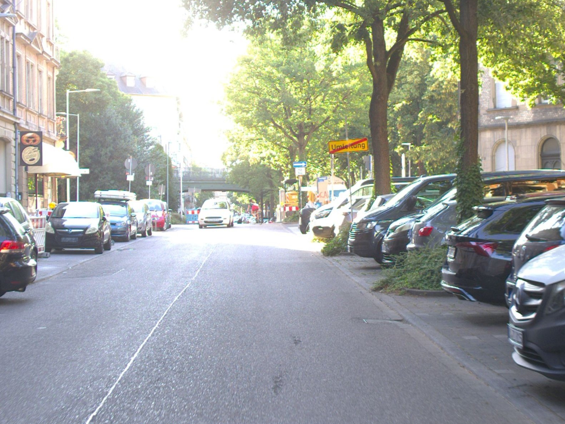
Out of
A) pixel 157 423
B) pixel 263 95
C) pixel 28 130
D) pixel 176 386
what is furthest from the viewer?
pixel 263 95

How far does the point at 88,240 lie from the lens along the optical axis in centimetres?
3411

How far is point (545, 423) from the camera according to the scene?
27.4ft

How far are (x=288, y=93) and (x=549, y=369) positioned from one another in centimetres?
5985

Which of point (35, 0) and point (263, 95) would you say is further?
point (263, 95)

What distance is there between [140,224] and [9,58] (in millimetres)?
8160

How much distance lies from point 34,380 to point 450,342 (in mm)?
4654

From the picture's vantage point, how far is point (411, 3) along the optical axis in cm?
2914

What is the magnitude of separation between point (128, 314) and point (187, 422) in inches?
300

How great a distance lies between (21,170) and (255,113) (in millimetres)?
24969

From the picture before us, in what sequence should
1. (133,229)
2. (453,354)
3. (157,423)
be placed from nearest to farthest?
1. (157,423)
2. (453,354)
3. (133,229)

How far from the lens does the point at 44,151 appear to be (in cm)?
4965

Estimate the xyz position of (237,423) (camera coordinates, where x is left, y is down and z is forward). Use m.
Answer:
(0.31, 1.43, 8.34)

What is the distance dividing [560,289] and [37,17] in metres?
47.0

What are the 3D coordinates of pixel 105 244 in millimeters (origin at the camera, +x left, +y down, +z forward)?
(4986, 904, 34581)

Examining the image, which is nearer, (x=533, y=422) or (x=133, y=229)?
(x=533, y=422)

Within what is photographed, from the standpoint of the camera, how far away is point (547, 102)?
54.4 meters

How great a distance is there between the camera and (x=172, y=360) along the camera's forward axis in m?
11.2

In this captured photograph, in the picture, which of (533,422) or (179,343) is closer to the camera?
(533,422)

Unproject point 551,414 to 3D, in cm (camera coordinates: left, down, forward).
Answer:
(-187, 140, 857)

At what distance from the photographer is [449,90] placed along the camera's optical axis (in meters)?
75.2

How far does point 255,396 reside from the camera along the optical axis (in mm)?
9367

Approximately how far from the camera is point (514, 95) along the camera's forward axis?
5638cm
